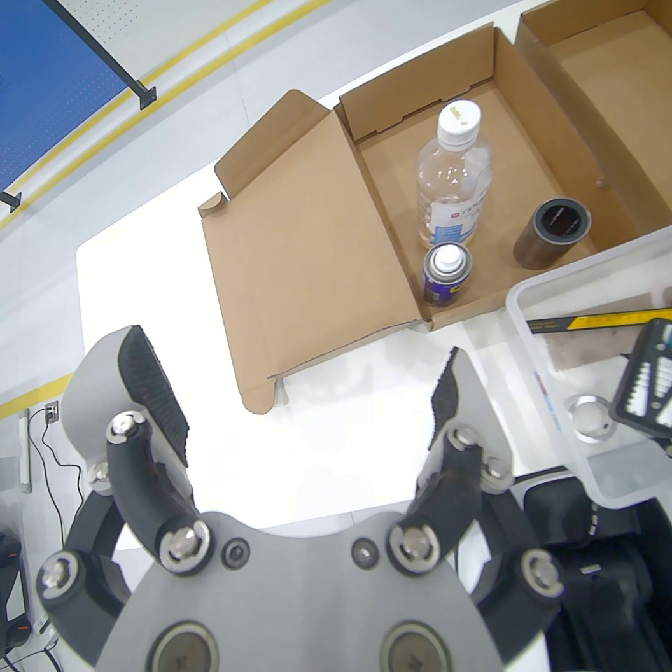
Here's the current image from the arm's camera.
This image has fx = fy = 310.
2 cm wide hole, the dark cylinder pass or not
Yes or no?

No

The spray can at column 447, row 273 from the bottle at column 454, row 185, distance? [cm]

7.6

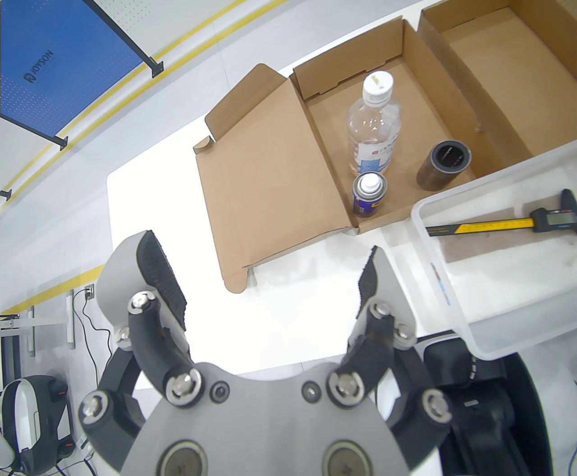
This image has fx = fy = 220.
The dark cylinder at column 444, row 166 from the small blue spray can at column 369, row 194, distance? [cm]

13.6

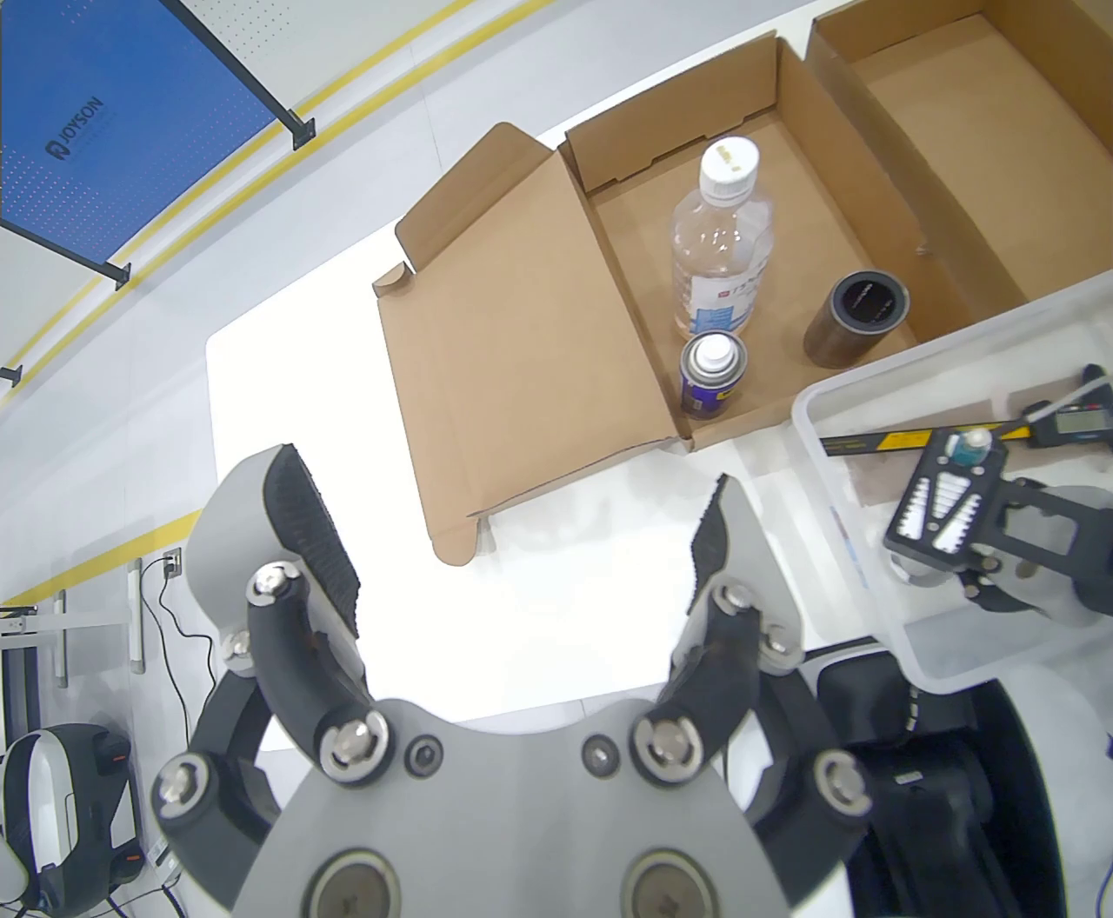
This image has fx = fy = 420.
The black cylinder at column 859, row 317 from the small spray can at column 715, row 375, distance? [cm]

13.6

